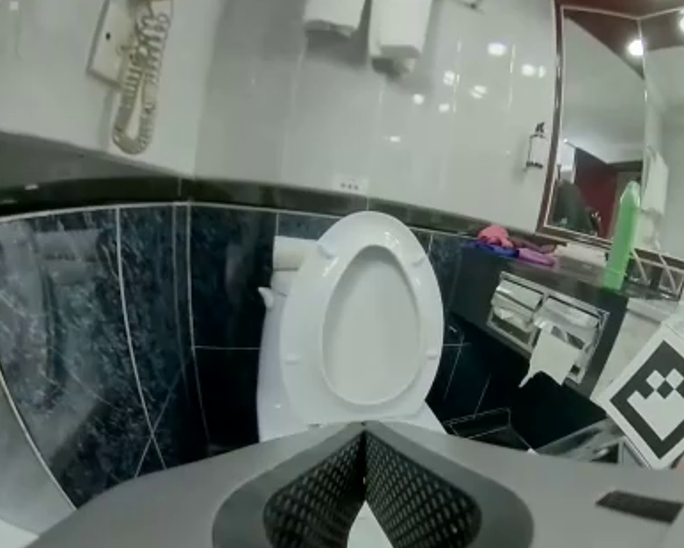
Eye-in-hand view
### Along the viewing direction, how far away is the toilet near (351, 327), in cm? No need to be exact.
~55 cm

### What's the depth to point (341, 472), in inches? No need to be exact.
~3 in

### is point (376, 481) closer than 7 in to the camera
yes

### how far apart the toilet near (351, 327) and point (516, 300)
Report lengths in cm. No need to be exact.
~43 cm

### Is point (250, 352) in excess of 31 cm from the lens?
yes

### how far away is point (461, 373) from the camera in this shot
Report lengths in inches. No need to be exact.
~38 in

